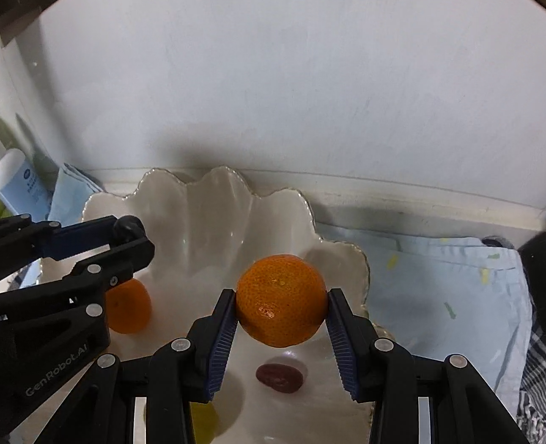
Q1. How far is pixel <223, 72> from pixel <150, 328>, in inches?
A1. Roughly 8 in in a straight line.

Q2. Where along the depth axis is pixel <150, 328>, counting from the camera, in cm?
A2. Somewhere near 19 cm.

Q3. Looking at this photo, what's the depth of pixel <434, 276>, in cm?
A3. That's 20 cm.

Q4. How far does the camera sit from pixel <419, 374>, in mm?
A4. 61 mm or so.

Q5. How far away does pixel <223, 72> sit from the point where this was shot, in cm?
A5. I'd estimate 15 cm.

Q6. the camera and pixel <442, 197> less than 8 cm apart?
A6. Nope.

